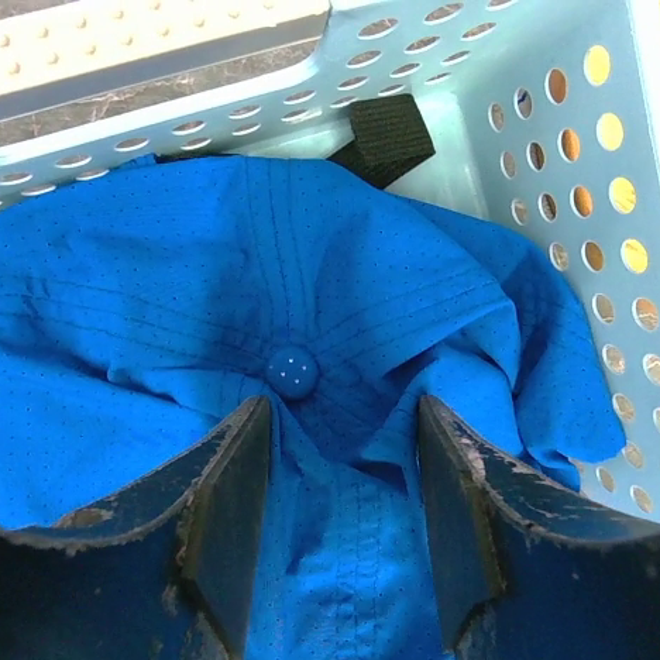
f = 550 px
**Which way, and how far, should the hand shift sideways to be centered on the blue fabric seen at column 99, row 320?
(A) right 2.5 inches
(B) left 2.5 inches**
(B)

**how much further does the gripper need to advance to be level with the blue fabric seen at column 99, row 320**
0.6 inches

